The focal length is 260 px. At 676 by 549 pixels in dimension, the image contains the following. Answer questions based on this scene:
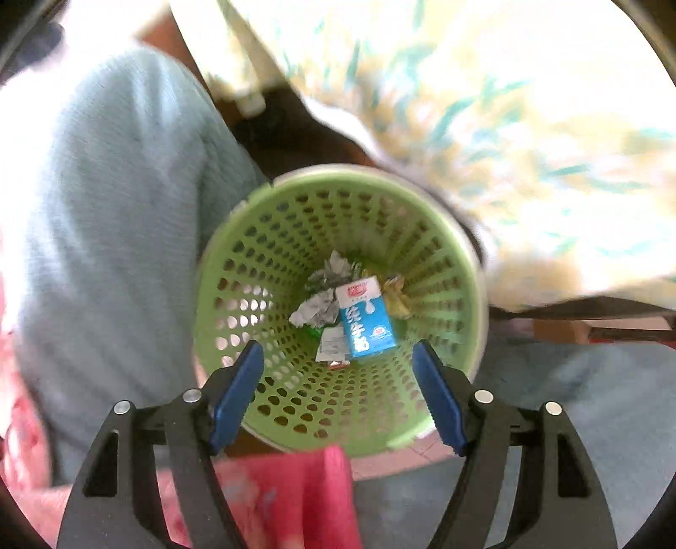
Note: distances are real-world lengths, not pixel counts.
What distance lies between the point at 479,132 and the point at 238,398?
0.509 ft

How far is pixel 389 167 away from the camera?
20.4 centimetres

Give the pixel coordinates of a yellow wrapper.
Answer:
[396, 295]

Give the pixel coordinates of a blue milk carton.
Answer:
(365, 317)

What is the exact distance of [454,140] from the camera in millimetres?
118

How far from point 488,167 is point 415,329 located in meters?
0.231

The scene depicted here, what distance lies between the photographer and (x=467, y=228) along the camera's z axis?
0.180 metres

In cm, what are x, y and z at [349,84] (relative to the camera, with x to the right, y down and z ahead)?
(0.8, -12.9, 13.9)

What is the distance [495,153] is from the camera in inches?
3.99

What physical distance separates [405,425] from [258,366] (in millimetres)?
160

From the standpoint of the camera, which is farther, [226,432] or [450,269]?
[450,269]

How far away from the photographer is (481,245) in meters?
0.170

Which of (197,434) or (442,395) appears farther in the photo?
(442,395)

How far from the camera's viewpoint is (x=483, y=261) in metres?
0.169

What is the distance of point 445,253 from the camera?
0.656 feet

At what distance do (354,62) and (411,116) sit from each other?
0.049 m

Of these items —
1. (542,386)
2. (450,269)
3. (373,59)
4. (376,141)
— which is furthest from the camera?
(542,386)

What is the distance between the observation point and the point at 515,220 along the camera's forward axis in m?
0.125

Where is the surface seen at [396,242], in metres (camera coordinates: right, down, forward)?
(0.065, -0.040, 0.284)
